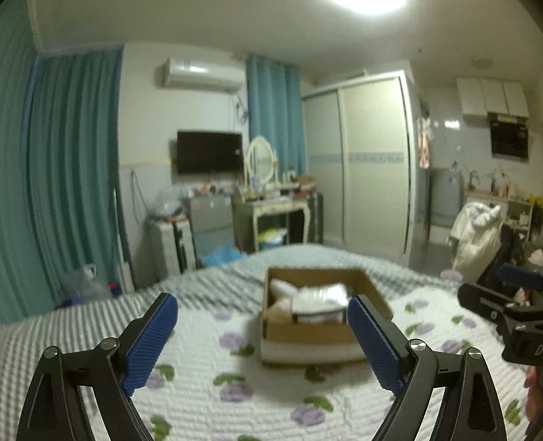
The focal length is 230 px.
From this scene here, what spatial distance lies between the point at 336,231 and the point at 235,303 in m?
2.449

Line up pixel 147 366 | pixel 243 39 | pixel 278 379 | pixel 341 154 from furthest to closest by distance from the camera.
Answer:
pixel 341 154
pixel 243 39
pixel 278 379
pixel 147 366

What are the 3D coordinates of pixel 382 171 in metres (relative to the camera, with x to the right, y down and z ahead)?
(1.163, -0.520, 2.198)

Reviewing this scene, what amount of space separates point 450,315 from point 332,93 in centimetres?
275.0

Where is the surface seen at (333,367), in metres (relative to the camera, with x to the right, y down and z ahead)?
(0.111, 0.251, 0.329)

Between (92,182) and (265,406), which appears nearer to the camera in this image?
(265,406)

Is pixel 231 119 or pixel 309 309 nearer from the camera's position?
pixel 309 309

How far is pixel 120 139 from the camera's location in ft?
5.384

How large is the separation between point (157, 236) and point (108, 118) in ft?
3.991

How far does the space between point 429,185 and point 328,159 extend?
157.6cm

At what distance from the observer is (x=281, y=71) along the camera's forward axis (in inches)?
101.35

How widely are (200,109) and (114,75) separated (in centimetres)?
99.8

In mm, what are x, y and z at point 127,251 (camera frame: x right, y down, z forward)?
(-1293, 261, 1773)

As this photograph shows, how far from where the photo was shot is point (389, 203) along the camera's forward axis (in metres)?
2.187

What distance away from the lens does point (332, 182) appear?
272.8 cm

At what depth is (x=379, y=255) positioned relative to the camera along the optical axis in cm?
237.4

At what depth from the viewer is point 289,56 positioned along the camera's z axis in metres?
2.427

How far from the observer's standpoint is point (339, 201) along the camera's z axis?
2.692 metres

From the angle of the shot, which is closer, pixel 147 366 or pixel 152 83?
pixel 147 366

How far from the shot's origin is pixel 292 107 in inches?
107.84

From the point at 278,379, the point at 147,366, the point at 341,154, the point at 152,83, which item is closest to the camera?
the point at 147,366

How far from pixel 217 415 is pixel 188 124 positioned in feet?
7.510

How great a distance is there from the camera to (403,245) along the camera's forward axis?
2125 mm
